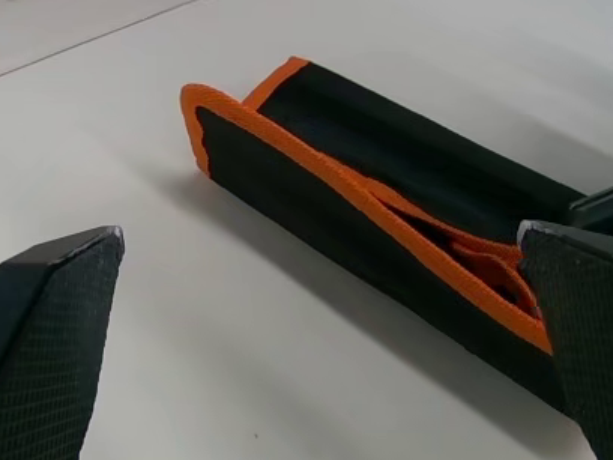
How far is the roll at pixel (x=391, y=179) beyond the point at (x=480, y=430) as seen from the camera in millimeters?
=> 51 mm
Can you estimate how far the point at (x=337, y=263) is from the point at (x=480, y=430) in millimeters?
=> 74 mm
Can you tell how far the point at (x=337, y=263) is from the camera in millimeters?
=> 227 mm
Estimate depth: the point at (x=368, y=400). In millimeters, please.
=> 192 mm
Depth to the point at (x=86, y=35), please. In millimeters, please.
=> 315 mm
